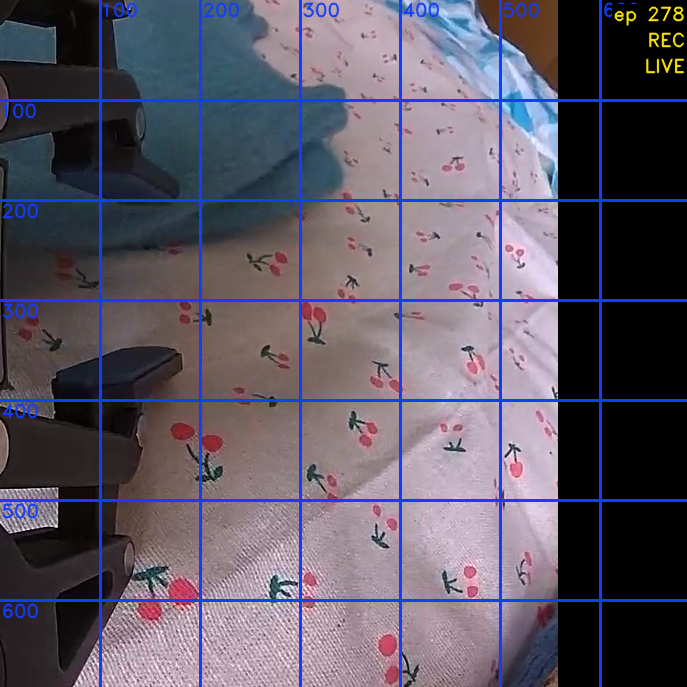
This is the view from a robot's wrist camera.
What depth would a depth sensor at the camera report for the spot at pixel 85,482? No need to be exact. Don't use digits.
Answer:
Eight centimetres
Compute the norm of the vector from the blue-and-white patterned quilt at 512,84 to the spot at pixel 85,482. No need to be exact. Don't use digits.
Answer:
Seventy centimetres
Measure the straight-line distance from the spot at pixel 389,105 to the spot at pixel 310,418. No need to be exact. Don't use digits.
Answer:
Twenty-nine centimetres
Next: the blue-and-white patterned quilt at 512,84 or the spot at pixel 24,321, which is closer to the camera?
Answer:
The spot at pixel 24,321
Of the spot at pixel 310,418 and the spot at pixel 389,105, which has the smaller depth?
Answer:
The spot at pixel 310,418
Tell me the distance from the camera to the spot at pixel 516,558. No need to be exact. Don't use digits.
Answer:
Eighteen centimetres
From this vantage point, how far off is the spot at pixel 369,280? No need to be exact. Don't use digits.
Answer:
Twenty-five centimetres
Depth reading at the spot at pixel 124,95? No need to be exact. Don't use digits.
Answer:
Nine centimetres
